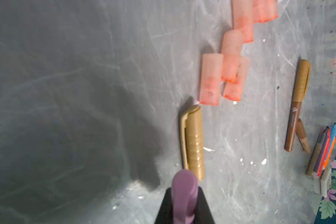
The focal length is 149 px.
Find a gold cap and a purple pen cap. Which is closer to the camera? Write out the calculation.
Gold cap: pixel (193, 142), depth ~ 11.2 cm
Purple pen cap: pixel (185, 197), depth ~ 7.0 cm
Comparison: 7.0 < 11.2
Closer: purple pen cap
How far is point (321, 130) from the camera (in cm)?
38.9
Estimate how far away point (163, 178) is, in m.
0.114
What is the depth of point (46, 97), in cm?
6.7
